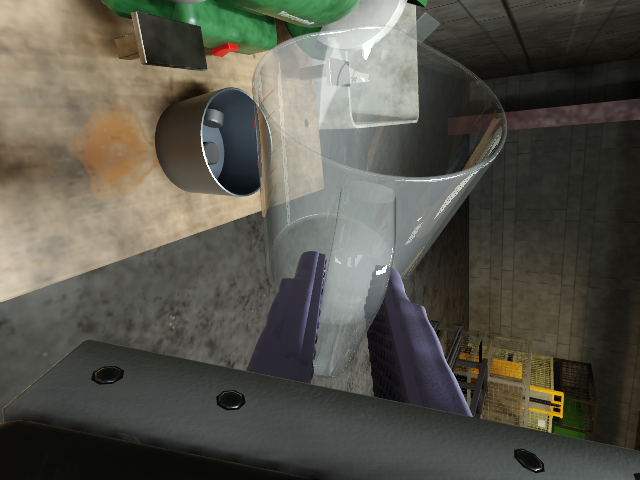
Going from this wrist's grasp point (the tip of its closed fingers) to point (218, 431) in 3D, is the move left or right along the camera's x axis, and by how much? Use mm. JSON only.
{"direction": "left", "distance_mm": 27}

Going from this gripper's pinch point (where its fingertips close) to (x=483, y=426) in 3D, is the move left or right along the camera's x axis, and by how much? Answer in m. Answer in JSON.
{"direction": "right", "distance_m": 0.018}

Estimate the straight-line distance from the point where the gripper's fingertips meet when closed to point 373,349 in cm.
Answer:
4.7

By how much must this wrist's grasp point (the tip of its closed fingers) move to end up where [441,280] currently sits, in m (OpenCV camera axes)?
(1.764, 0.572, 5.559)

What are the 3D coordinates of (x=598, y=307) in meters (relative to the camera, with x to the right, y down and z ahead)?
(4.955, 1.201, 6.991)

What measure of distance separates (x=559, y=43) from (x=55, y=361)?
4656 mm

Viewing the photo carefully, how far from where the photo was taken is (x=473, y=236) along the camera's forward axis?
7.703m

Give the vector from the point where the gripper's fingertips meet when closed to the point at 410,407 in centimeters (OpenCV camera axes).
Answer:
(0.5, 1.1, -11.2)

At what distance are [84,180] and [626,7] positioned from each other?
3535 millimetres

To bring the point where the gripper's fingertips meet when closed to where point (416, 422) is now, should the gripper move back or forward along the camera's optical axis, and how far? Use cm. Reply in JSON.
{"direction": "back", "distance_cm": 11.6}

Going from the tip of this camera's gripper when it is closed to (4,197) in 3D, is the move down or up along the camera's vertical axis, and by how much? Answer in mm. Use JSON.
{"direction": "up", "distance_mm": 51}

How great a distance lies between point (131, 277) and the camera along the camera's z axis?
54.29 inches

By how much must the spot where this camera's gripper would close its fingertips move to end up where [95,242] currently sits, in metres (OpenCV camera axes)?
(-0.212, -0.018, 0.166)

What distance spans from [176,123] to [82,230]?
0.131 m

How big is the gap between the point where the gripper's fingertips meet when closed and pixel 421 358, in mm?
78

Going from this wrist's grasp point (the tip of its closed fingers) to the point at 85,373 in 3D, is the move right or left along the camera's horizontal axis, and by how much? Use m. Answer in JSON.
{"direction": "left", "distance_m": 0.050}

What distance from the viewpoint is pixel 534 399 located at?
5.559 meters

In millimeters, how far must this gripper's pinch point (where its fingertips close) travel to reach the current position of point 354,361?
3091

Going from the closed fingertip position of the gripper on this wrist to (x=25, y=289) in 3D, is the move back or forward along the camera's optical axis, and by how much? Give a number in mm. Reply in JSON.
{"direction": "forward", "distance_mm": 120}

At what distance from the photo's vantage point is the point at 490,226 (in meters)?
7.498
